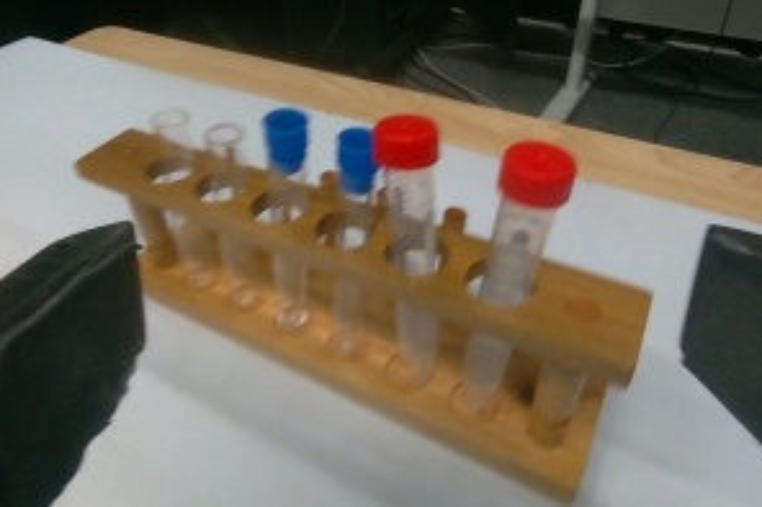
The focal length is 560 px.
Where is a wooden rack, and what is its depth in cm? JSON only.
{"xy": [572, 333], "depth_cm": 16.7}
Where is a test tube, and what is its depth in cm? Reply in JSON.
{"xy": [539, 165], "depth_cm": 15.4}
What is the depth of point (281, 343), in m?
0.258
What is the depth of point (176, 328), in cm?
28.6
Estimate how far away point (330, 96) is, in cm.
51.5
